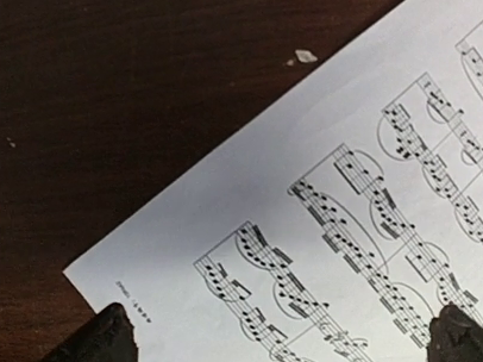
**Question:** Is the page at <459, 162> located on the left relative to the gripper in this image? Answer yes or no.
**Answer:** no

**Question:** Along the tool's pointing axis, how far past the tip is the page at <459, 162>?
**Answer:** 7 cm

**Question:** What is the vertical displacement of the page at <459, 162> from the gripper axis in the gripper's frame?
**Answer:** up 1 cm

